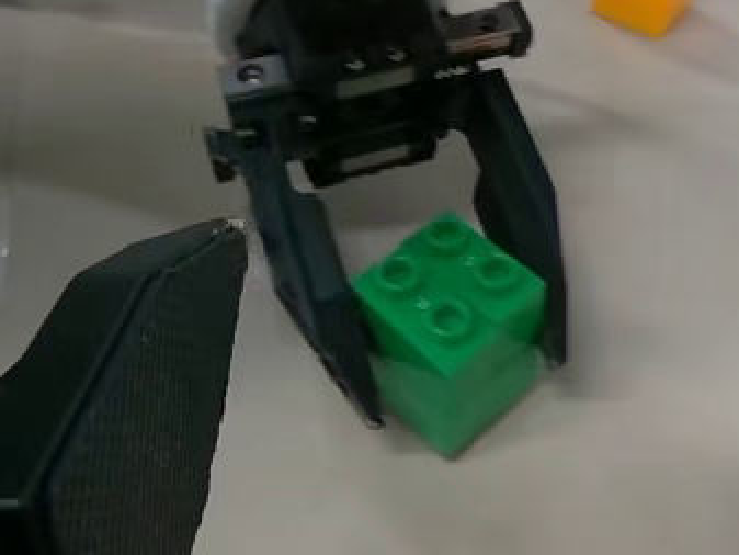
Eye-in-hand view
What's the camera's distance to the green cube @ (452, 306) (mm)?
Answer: 178 millimetres.
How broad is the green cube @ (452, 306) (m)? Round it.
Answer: 0.04 metres.
